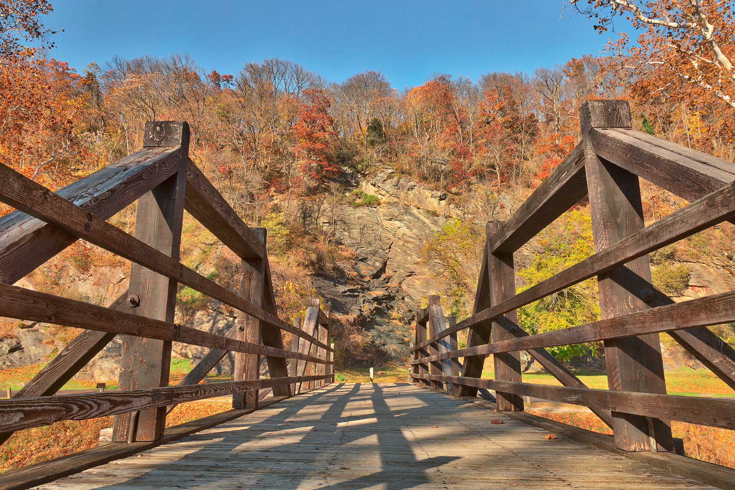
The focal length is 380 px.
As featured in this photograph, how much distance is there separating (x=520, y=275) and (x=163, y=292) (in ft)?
62.4

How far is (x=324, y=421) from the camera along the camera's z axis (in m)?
3.15

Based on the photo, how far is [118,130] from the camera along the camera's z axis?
28.9 meters

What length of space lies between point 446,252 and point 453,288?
2.08m

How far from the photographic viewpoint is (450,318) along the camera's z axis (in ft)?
20.3

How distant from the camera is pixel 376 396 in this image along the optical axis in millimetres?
5637

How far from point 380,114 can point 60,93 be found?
26214mm

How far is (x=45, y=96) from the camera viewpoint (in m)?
14.9

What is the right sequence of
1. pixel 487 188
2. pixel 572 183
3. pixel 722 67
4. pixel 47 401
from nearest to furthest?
pixel 47 401, pixel 572 183, pixel 722 67, pixel 487 188

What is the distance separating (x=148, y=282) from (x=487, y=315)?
2.65 meters

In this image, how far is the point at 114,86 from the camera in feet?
101

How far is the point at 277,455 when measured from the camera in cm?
194

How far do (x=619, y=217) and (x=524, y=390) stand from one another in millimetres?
1355

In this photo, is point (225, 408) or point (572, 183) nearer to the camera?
point (572, 183)

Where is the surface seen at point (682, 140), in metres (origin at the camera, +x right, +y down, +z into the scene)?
(20.23, -6.73, 24.47)

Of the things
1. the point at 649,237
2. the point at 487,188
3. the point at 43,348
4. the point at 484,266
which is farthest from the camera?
the point at 487,188

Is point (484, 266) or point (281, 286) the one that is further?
point (281, 286)

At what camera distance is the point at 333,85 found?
128 feet

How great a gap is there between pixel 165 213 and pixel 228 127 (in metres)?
27.5

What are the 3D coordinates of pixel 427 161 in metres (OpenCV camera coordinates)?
(5.09, -7.07, 32.41)

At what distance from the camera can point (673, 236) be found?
133cm

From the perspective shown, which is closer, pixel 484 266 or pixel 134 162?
pixel 134 162

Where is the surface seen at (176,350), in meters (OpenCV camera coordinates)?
(-8.29, 4.60, 16.55)
